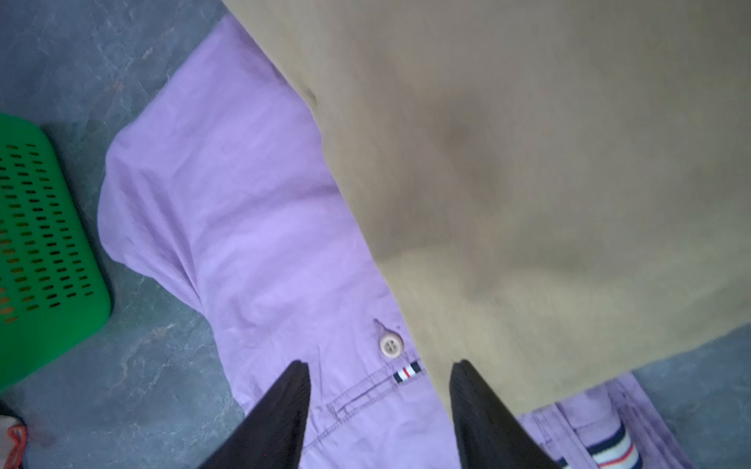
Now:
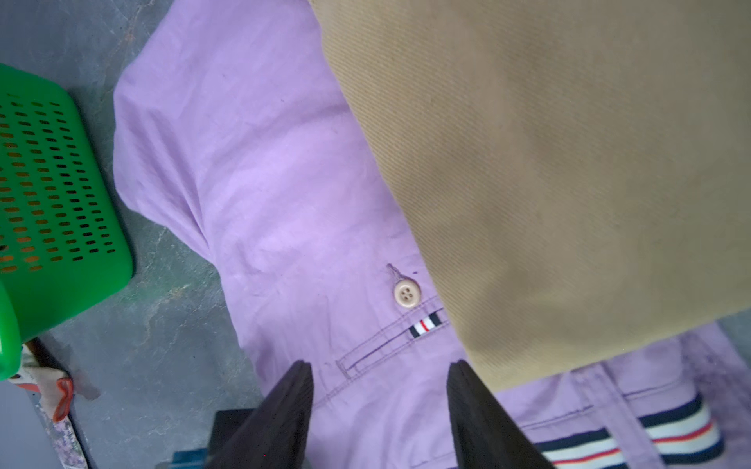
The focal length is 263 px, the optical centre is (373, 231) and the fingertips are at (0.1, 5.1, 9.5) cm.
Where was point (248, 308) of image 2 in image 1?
[243, 359]
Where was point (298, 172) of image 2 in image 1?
[294, 239]
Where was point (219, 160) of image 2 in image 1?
[215, 223]
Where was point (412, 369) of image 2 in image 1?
[396, 410]
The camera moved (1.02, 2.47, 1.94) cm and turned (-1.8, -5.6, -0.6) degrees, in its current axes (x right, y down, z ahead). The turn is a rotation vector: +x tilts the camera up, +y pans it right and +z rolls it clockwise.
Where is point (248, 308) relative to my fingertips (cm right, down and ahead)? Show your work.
In image 1: (243, 359)
Lens distortion: small, but non-square pixels can throw off triangulation
Depth ≈ 18.9 cm
Right of the camera ≈ -9.0 cm
Down from the camera ≈ 5.2 cm
Offset = (right, down, depth) − fingertips = (-9.0, 5.2, 18.9) − (0.1, 5.1, 9.5) = (-9.1, 0.1, 9.4) cm
Between the fingers? no
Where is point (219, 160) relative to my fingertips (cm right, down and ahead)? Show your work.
In image 1: (215, 223)
Lens distortion: small, but non-square pixels can throw off triangulation
Depth ≈ 17.0 cm
Right of the camera ≈ -10.0 cm
Down from the camera ≈ -4.2 cm
Offset = (right, down, depth) − fingertips = (-10.0, -4.2, 17.0) − (0.1, 5.1, 9.5) = (-10.1, -9.3, 7.5) cm
Between the fingers? no
